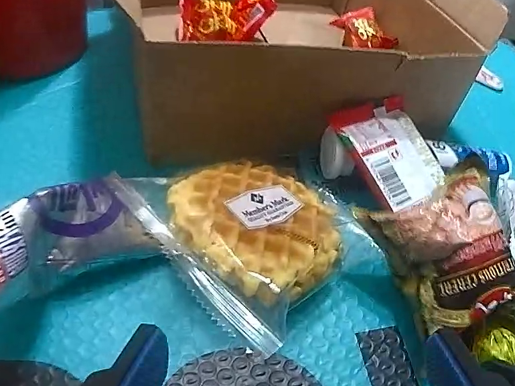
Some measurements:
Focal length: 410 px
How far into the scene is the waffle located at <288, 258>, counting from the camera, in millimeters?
180 mm
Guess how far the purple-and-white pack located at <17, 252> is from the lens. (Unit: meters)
0.132 m
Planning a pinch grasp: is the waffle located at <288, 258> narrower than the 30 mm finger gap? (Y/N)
N
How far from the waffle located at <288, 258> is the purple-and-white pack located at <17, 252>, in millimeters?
114 mm
